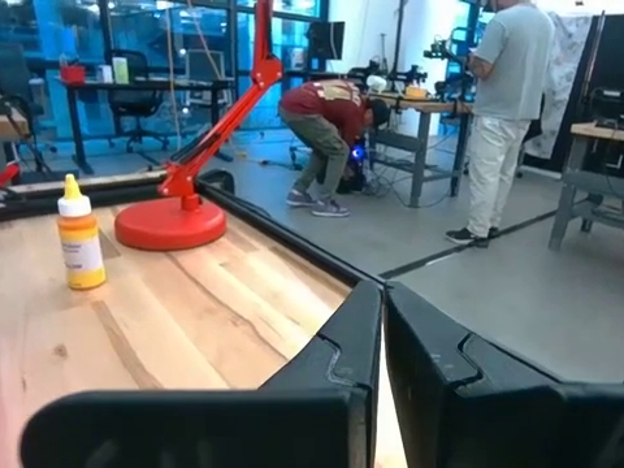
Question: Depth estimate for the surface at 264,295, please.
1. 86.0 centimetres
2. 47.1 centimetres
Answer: 2.

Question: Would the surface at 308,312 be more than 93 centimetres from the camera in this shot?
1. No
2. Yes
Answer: 1.

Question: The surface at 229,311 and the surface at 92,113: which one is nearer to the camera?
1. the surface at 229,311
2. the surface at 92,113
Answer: 1.

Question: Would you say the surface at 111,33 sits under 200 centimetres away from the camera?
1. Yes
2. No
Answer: 2.

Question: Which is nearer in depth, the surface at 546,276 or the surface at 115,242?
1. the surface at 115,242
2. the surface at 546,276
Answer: 1.

